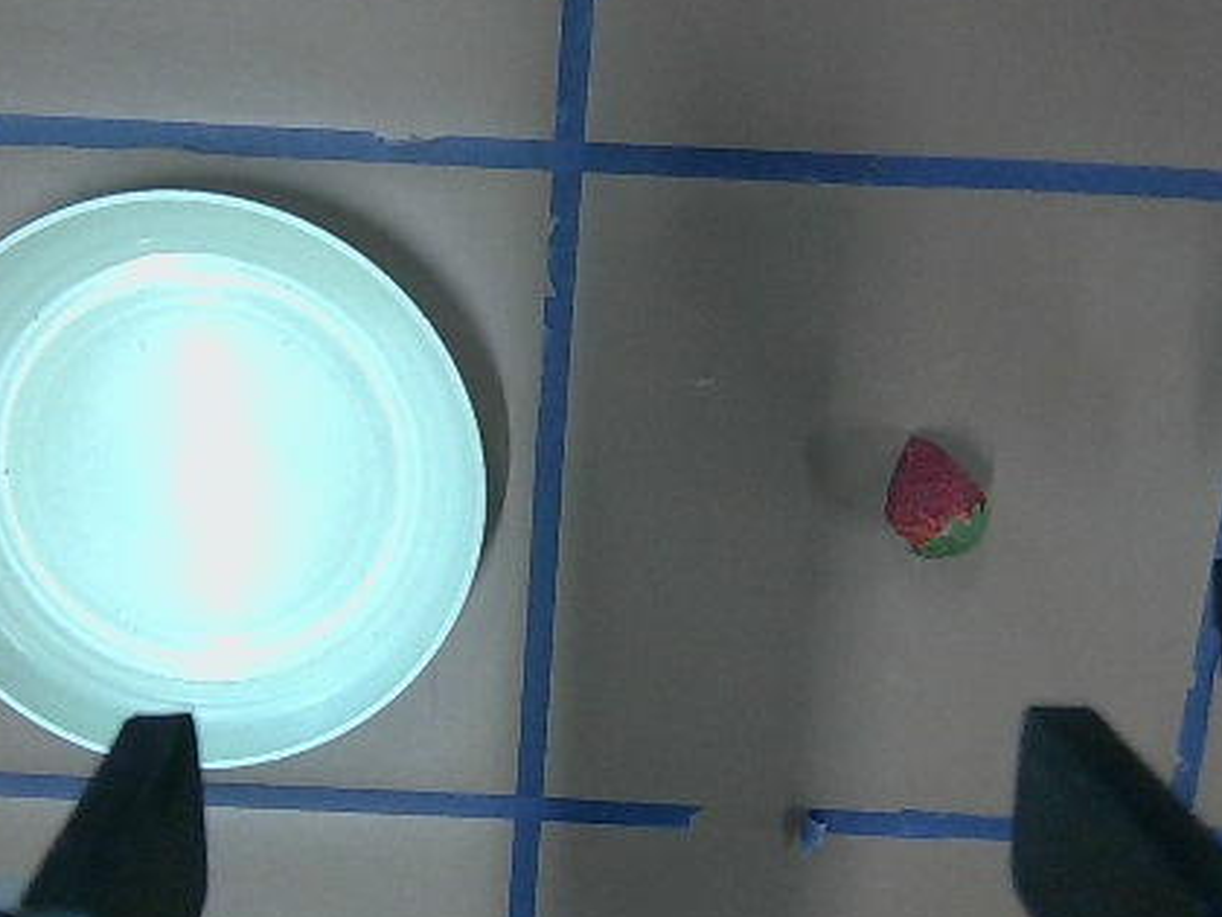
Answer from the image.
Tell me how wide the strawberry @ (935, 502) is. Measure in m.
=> The strawberry @ (935, 502): about 0.036 meters.
